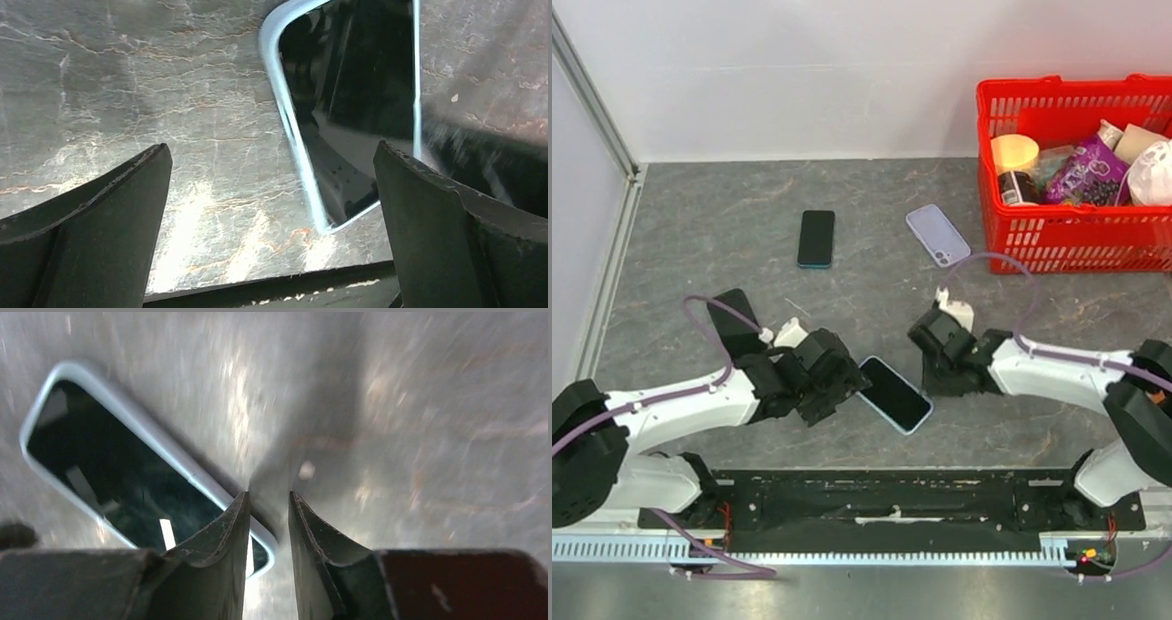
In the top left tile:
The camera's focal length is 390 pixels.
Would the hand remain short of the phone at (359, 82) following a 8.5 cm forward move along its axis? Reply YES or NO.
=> NO
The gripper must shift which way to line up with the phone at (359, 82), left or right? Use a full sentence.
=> Measured against the claw, the phone at (359, 82) lies right.
